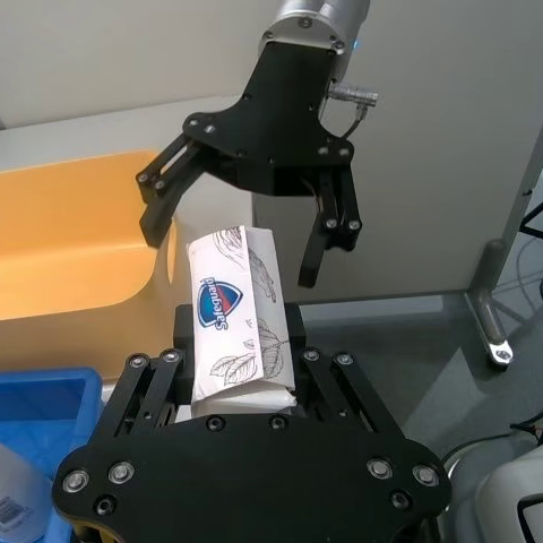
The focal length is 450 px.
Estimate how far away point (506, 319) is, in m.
1.264
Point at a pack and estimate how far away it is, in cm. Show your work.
Pixel: (233, 311)
Endpoints: (193, 322), (283, 318)
Size in the image = √((283 - 193)² + (322 - 318)²) = 90 px
Physical size ≈ 3.1 cm
Distance from the camera = focal length × physical size / size in the image = 450 × 3.1 / 90 = 15.5 cm
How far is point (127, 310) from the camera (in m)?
0.314
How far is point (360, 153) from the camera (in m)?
0.898
